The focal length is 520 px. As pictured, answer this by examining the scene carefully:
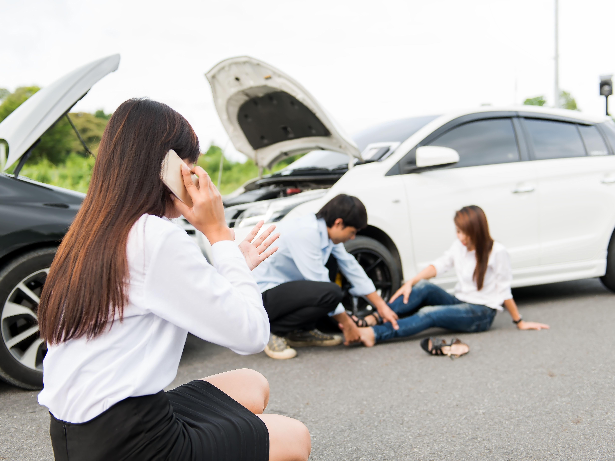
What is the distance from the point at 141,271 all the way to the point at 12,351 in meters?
2.18

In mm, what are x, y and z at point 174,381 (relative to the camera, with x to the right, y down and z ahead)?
(-826, 937, 3236)

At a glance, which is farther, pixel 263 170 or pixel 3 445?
pixel 263 170

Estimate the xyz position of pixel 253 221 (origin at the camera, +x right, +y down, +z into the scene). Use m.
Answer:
(-0.41, -0.07, 3.98)

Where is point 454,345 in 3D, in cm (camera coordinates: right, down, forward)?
(101, 78, 356)

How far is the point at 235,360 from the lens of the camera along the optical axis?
3.62 meters

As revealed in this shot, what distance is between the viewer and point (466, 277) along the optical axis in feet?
13.4

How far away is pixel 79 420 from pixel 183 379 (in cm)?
207

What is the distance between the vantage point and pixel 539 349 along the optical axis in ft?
11.8

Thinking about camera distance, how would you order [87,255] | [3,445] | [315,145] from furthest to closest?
[315,145] > [3,445] > [87,255]

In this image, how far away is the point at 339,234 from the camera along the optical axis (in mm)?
3565

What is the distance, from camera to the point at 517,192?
15.2 ft

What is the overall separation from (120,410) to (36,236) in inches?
84.8

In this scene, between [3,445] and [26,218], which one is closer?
[3,445]

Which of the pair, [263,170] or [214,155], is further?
[214,155]

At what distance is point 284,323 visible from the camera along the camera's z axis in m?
3.59

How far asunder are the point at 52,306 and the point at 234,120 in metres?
4.26

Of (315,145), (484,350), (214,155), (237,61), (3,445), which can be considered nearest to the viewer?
(3,445)

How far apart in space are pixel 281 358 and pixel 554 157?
127 inches

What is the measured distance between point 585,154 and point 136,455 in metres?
5.15

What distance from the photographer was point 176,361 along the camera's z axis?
129 cm

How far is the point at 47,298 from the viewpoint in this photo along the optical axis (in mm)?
1278

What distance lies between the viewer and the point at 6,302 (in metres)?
2.87
